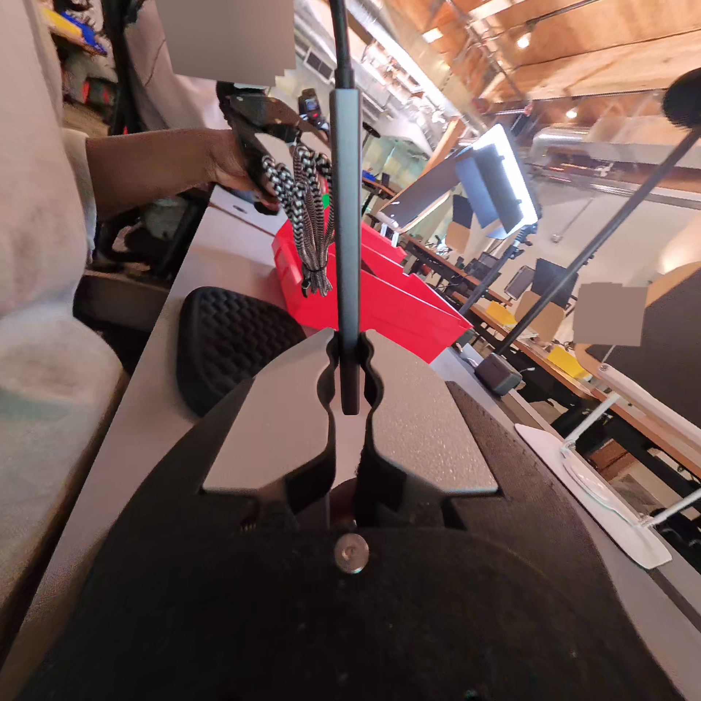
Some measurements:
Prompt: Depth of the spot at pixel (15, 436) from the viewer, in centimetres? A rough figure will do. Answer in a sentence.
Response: Seen from the camera, the spot at pixel (15, 436) lies at a depth of 12 centimetres.

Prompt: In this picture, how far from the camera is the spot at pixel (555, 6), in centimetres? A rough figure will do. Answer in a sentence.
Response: The spot at pixel (555, 6) appears at a camera distance of 305 centimetres.

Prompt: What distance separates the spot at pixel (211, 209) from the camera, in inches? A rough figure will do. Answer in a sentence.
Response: From the viewpoint of this photo, the spot at pixel (211, 209) is 23 inches away.

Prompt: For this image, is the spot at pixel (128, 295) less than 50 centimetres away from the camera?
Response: Yes.

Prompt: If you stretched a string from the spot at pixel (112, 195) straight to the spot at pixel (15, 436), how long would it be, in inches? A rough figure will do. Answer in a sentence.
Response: The segment joining the spot at pixel (112, 195) and the spot at pixel (15, 436) has a length of 13 inches.

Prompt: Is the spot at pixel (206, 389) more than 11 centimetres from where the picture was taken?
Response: Yes.

